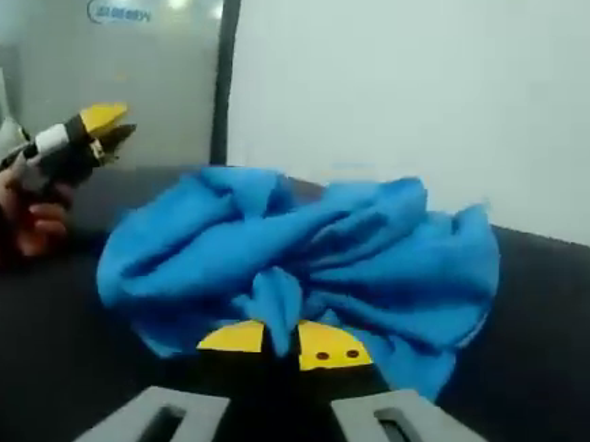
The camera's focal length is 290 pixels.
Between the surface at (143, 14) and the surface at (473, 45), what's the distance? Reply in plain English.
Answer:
The real-world distance between the surface at (143, 14) and the surface at (473, 45) is approximately 98.9 centimeters.
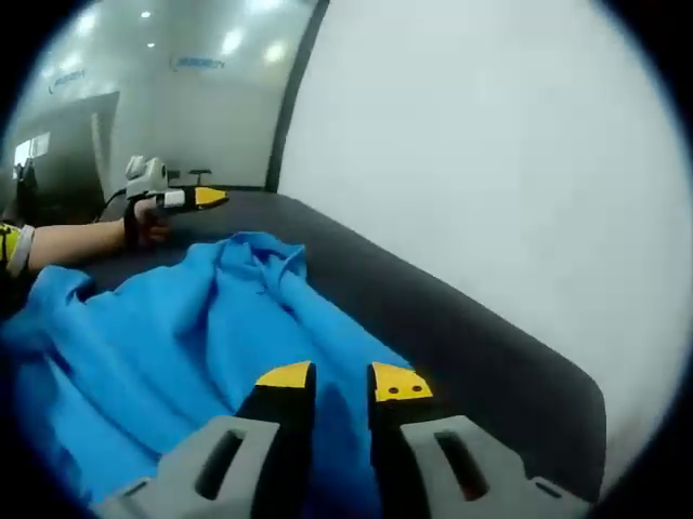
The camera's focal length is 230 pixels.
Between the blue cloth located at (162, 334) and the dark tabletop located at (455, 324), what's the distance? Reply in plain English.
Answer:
The real-world distance between the blue cloth located at (162, 334) and the dark tabletop located at (455, 324) is approximately 34.2 centimeters.
